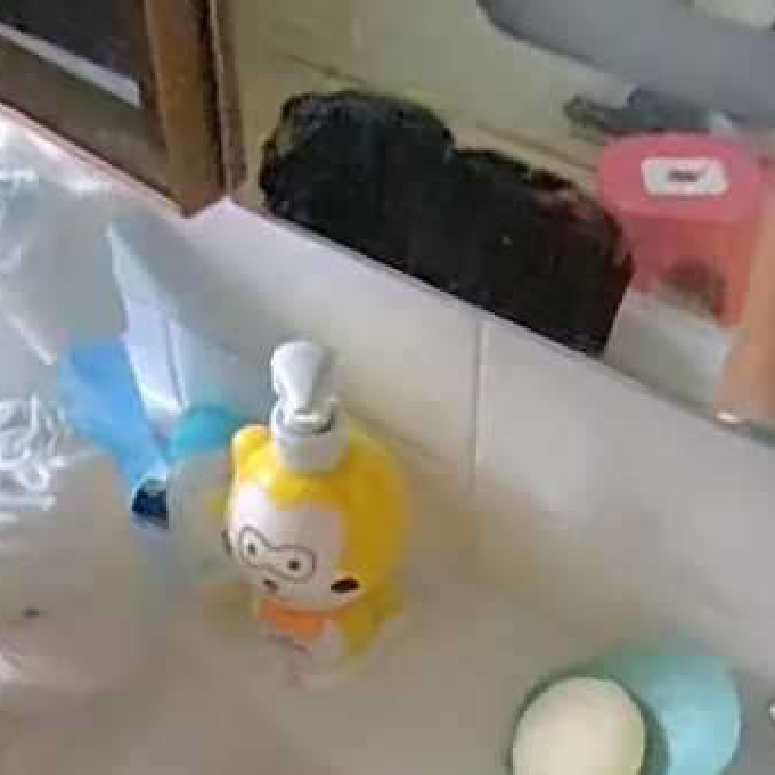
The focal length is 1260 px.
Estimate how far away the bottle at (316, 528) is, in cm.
55.4
